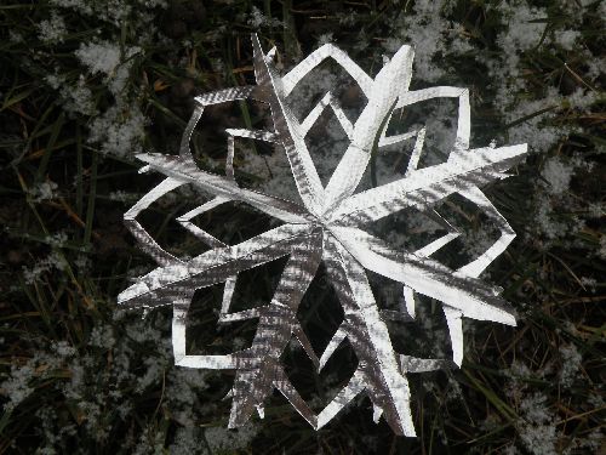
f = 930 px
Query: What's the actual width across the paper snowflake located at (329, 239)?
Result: It's about 6.9 in across.
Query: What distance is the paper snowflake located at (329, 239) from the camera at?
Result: Around 17.1 in.
